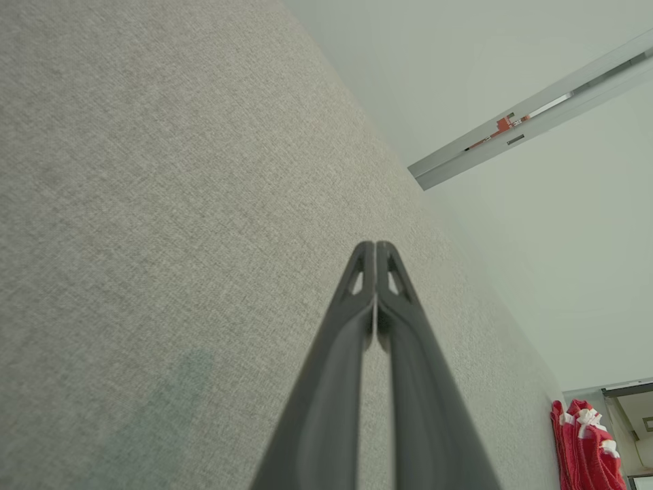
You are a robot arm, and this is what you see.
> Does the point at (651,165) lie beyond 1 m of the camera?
no
